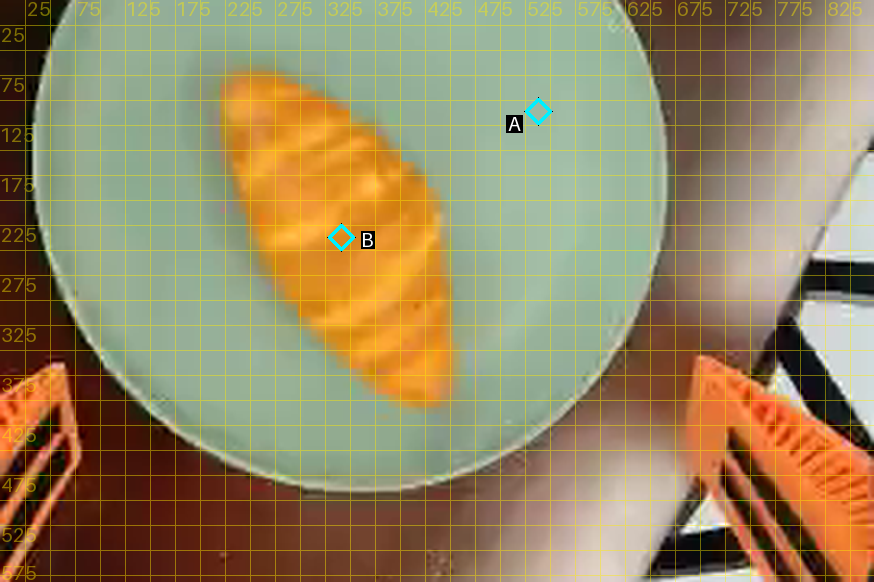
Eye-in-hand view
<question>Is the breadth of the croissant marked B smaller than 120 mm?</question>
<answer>yes</answer>
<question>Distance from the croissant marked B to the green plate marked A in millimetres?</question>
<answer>Roughly 115 mm in a straight line.</answer>
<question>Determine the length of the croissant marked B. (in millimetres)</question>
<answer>close to 119 mm</answer>
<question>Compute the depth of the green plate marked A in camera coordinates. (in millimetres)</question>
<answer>The depth is 332 mm.</answer>
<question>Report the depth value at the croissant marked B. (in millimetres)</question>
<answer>The depth is 269 mm.</answer>
